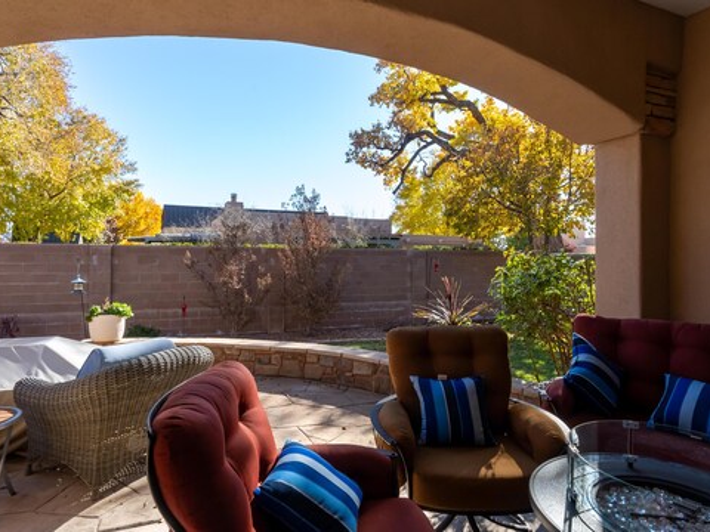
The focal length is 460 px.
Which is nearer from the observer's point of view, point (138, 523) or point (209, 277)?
point (138, 523)

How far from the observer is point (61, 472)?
10.1ft

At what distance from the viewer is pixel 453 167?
11.6 metres

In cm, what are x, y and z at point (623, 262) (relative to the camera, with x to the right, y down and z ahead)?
(207, -3, 367)

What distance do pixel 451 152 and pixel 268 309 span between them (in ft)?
19.3

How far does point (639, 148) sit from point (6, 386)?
4.89 m

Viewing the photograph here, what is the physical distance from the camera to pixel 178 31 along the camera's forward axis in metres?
2.51

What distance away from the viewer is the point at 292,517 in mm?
1446

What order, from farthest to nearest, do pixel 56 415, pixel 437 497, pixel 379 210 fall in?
pixel 379 210, pixel 56 415, pixel 437 497

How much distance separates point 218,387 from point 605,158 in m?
3.58

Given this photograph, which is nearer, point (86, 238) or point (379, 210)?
point (86, 238)

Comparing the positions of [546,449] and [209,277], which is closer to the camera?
[546,449]

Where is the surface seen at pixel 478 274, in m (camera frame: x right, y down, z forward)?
(2.76, 0.18, 10.53)

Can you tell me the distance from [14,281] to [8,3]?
6.55 meters

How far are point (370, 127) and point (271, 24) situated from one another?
9528 mm

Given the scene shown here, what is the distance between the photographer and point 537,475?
197 centimetres

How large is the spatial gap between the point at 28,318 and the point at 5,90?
16.1ft

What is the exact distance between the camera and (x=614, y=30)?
3.31 m

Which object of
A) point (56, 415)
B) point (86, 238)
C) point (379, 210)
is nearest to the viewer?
point (56, 415)

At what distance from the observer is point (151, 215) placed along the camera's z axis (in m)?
21.0

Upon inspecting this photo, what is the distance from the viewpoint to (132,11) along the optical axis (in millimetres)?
2263

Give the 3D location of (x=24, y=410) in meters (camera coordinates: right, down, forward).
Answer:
(-2.10, 0.92, 2.88)

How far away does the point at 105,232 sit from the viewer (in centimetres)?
1547
